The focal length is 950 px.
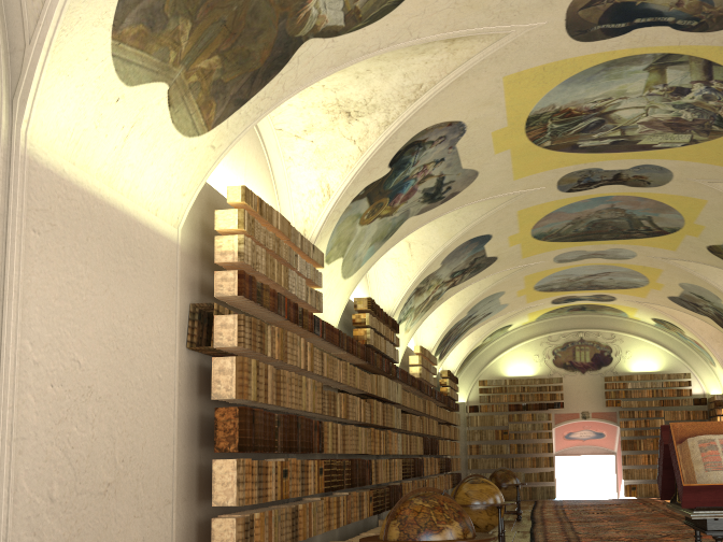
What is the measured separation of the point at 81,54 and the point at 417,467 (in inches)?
709

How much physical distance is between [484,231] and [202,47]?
45.1ft

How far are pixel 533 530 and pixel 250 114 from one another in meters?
14.2

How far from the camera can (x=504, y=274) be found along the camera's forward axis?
2818cm

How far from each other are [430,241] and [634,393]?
1902cm

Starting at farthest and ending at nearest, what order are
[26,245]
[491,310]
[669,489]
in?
[491,310]
[669,489]
[26,245]

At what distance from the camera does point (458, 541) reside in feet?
27.2

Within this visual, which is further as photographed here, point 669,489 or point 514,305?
point 514,305

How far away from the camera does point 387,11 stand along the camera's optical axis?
35.7 ft

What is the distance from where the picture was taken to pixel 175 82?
29.8ft

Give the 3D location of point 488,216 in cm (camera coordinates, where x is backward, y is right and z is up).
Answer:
(-2104, 283, 120)

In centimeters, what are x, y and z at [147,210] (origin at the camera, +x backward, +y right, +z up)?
(-956, -209, 59)

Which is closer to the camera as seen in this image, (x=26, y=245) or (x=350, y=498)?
(x=26, y=245)

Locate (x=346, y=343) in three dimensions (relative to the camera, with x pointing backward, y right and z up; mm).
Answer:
(-16124, -239, -1227)

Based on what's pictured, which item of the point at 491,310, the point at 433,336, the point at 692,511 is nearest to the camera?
the point at 692,511

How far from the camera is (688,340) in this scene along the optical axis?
37.2 meters

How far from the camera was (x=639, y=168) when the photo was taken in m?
19.3

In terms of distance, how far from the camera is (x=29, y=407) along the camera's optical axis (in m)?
7.20

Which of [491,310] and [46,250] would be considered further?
[491,310]

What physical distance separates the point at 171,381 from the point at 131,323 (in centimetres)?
110

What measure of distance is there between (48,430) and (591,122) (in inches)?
464

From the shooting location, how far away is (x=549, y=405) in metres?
37.6

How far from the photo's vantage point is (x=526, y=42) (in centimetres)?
1301
